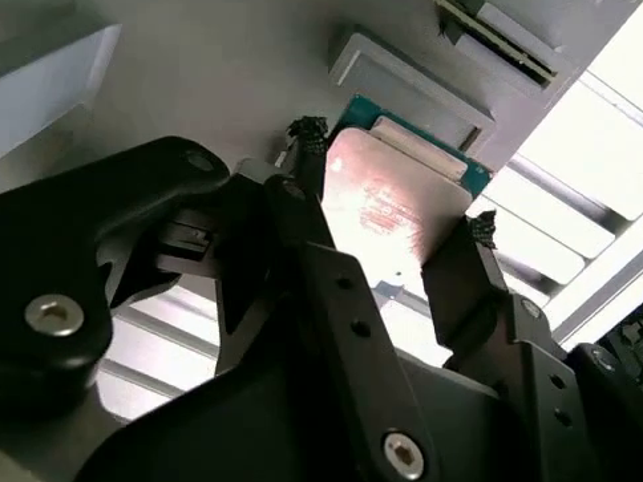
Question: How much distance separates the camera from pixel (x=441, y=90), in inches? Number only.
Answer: 6.7

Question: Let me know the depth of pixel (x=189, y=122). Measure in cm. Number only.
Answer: 19.5

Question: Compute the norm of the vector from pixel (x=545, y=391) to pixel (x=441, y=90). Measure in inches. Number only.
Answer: 4.4

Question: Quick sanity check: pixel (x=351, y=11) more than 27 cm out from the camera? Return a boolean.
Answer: False

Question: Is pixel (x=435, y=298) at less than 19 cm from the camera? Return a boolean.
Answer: True

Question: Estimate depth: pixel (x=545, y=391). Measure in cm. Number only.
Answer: 8.7

